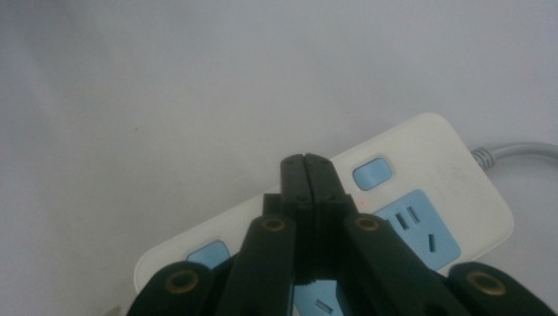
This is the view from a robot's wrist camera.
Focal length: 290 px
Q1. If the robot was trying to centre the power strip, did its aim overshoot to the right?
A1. No.

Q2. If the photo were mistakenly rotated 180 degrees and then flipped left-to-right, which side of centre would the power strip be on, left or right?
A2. Right.

